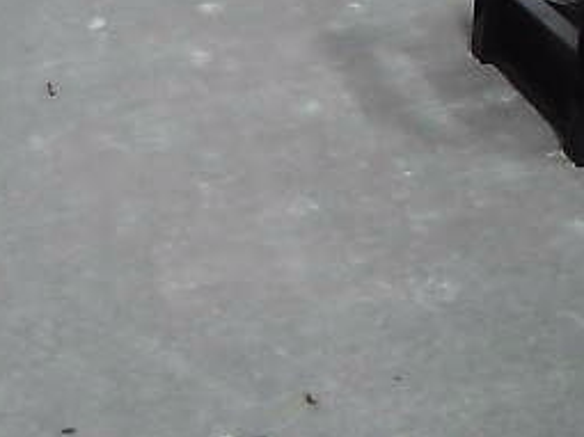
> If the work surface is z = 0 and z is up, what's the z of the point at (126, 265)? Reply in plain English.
Its height is 0.0 inches.
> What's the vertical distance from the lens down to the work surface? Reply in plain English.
The camera is at 8.3 inches.
